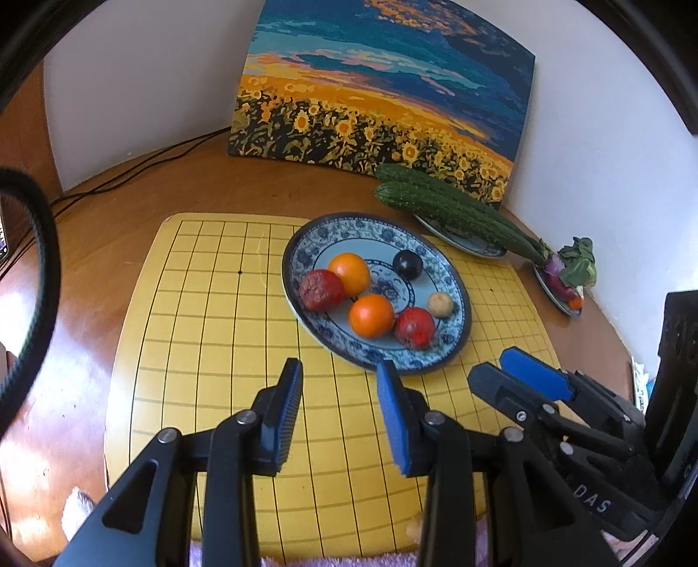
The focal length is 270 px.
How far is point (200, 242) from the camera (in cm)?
22.1
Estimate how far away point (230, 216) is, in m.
0.25
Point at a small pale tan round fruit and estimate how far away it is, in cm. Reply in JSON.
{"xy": [439, 304], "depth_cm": 21.9}
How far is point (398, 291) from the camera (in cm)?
23.9
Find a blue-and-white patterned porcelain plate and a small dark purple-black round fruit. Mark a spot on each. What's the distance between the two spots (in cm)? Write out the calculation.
Blue-and-white patterned porcelain plate: pixel (326, 237), depth ≈ 25.0 cm
Small dark purple-black round fruit: pixel (408, 264), depth ≈ 23.5 cm
Difference across the image ≈ 8.0 cm
Depth difference = 25.0 - 23.5 = 1.5 cm
Distance = √(difference across the image² + depth difference²) = √(8.0² + 1.5²) = 8.1 cm
